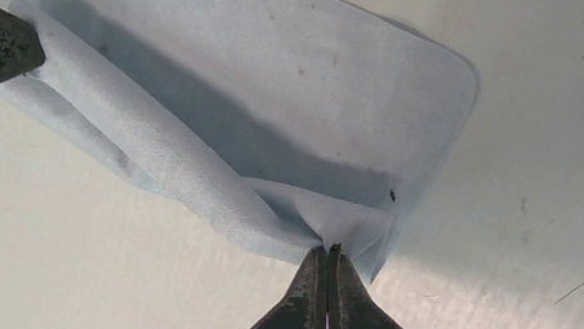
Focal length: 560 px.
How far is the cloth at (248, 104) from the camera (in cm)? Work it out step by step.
Physical size ≈ 13.8 cm
Edges: (15, 3), (427, 182)
Apparent size = sqrt((427 - 15)^2 + (182 - 3)^2) = 449 px
Distance from the camera = focal length * physical size / apparent size = 560 * 13.8 / 449 = 17.2 cm
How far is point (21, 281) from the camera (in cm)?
21.5
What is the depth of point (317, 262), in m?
0.136
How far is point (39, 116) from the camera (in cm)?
18.3
